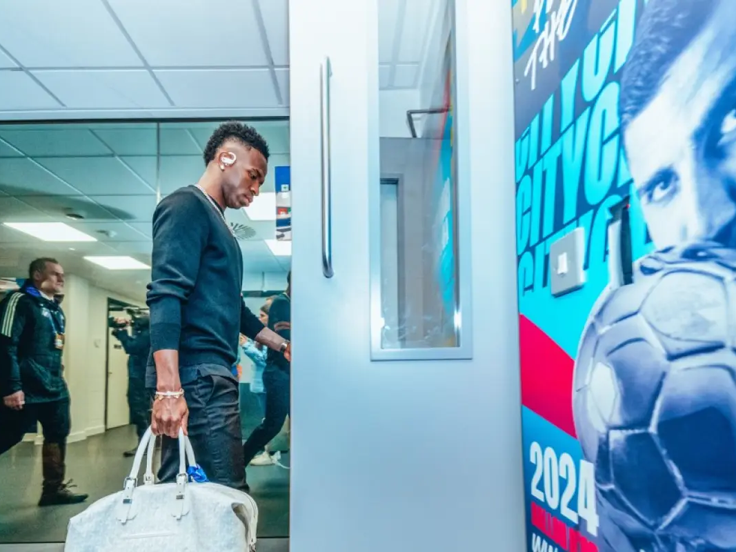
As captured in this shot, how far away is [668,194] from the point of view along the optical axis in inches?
28.7

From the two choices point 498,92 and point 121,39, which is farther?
point 121,39

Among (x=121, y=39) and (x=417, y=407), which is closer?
(x=417, y=407)

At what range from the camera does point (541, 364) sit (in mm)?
1139

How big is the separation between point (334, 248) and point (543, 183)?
1.46 ft

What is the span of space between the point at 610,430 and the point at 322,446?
23.3 inches

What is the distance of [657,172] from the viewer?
0.76m

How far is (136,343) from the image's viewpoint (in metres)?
4.10

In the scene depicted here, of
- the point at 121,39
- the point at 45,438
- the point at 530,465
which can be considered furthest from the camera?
the point at 45,438

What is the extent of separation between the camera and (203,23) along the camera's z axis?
2.70 m

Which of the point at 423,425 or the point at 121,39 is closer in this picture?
the point at 423,425

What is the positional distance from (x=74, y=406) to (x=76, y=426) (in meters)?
0.14

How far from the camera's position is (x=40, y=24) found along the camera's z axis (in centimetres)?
272

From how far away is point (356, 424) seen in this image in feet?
4.08

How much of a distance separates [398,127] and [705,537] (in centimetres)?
132

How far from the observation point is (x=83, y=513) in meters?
1.15

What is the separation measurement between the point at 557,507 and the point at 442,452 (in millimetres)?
257

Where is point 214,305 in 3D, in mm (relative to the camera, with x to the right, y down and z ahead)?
(-412, 79, 1599)

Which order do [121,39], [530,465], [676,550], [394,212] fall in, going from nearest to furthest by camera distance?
[676,550] → [530,465] → [394,212] → [121,39]

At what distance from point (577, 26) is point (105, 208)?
4.43m

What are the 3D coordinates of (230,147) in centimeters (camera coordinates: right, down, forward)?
(-43, -41, 189)

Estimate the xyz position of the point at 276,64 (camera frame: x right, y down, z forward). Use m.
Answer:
(-0.47, -1.09, 3.08)

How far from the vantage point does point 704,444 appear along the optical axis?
0.67 m
